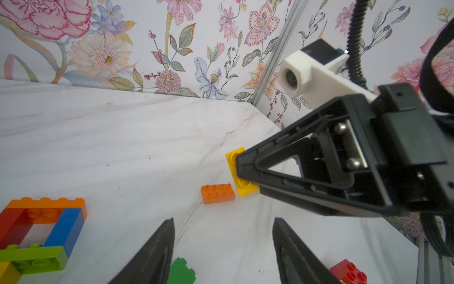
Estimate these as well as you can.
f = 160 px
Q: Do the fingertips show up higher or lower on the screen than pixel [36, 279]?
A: higher
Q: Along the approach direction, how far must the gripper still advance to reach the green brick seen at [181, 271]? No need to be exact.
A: 0.04 metres
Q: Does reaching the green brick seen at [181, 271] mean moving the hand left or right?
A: left
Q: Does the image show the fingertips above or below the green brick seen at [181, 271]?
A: above
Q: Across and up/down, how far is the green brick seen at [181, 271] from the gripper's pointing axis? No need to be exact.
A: 0.05 metres to the left / 0.13 metres down
